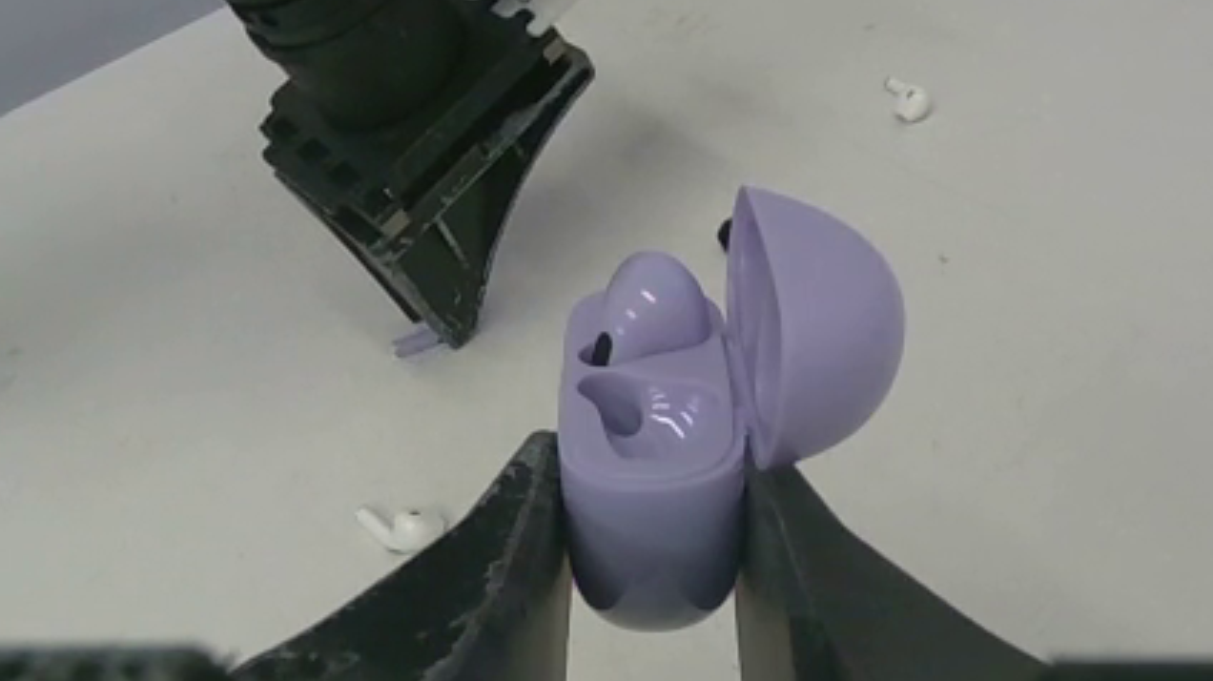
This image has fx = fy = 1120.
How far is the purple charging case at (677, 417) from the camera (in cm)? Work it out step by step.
Physical size ≈ 4.6 cm
Edges: (570, 552), (835, 222)
Size in pixels = √((835 − 570)² + (552 − 222)²) = 423 px
Depth = focal length × physical size / size in pixels = 1120 × 4.6 / 423 = 12.2 cm
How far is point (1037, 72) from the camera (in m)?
0.504
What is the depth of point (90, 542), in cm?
38.8
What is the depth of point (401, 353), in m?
0.430
